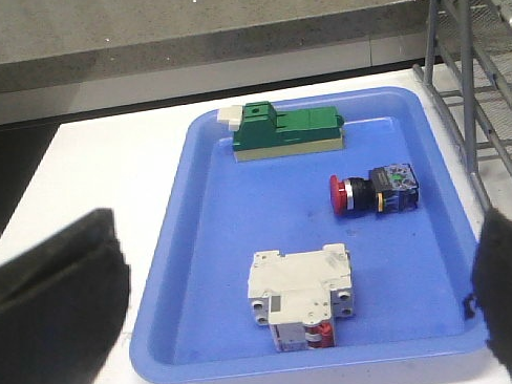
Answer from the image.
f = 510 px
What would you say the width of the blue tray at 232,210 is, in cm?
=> 25.5 centimeters
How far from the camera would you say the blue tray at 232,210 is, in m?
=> 0.498 meters
